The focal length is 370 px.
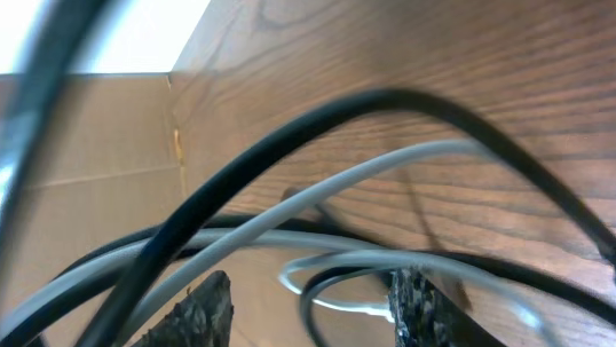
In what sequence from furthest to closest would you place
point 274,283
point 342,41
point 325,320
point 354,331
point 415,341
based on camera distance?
1. point 274,283
2. point 325,320
3. point 354,331
4. point 342,41
5. point 415,341

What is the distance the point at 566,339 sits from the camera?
0.184 metres

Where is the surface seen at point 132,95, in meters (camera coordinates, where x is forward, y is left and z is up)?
(0.808, 0.387, 0.172)

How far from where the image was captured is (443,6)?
0.699 ft

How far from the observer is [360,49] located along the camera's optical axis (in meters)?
0.280

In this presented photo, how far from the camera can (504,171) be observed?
19.8 centimetres

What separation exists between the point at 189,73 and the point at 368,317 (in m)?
0.559

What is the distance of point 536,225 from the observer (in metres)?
0.187

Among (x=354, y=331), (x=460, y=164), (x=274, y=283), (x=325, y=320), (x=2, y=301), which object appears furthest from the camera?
(x=2, y=301)

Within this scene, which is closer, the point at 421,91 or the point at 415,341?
the point at 415,341

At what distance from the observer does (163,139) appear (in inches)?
33.22

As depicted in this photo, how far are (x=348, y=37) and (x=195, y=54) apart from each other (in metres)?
0.438

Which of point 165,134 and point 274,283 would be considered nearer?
point 274,283

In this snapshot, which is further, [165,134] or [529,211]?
[165,134]

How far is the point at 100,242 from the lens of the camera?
774mm

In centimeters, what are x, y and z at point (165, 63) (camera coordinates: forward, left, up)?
(78.5, 30.5, 23.5)

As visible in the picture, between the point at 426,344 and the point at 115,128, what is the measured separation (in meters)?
0.853

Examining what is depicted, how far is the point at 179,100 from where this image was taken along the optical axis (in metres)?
0.798

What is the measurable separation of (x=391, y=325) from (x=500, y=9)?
0.767 feet

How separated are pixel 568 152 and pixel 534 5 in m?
0.070

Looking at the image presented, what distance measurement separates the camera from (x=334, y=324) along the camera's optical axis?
373 millimetres

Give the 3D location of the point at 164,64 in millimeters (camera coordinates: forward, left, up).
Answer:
(792, 310, 235)

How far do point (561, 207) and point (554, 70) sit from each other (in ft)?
0.210
